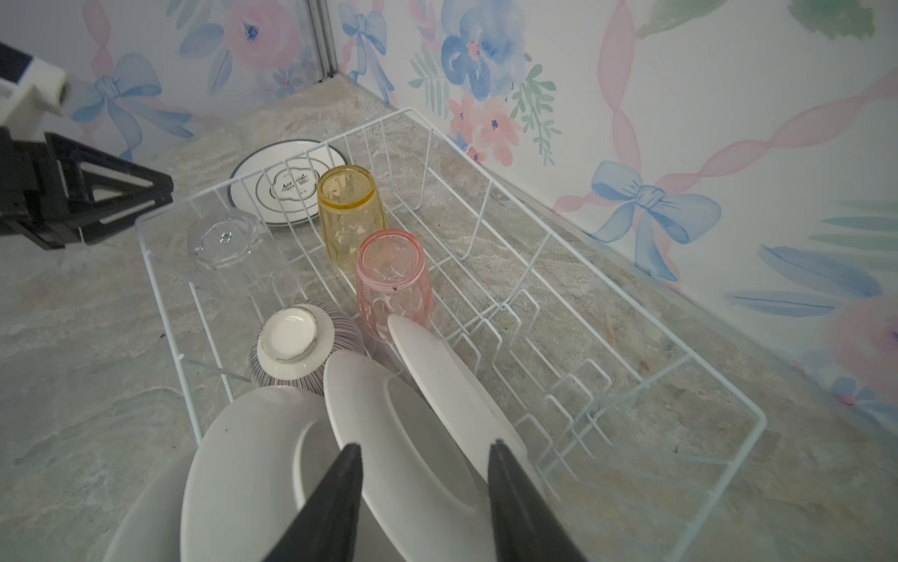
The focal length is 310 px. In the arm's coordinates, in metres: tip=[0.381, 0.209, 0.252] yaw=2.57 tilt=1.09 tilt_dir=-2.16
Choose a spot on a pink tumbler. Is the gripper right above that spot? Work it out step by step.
Pink tumbler: pixel (391, 266)
Going straight down, the gripper lands at: (413, 501)
Gap right in the image ≈ -0.024 m
Gap up in the image ≈ 0.162 m
Image right, in the arm's axes = (cos(yaw), sin(yaw)) = (cos(2.57), sin(2.57)) = (-0.841, 0.541)
Image up, in the arm's axes = (-sin(yaw), cos(yaw)) = (-0.541, -0.841)
Move = gap right · image right + gap up · image up = -0.024 · (-0.841, 0.541) + 0.162 · (-0.541, -0.841) = (-0.067, -0.149) m
Target = tip + move = (0.381, 0.209) + (-0.067, -0.149) = (0.314, 0.060) m
Length of the move = √((-0.067)² + (-0.149)²) = 0.163 m
Lined up (within 0.02 m)? 0.163 ≥ 0.02, so no
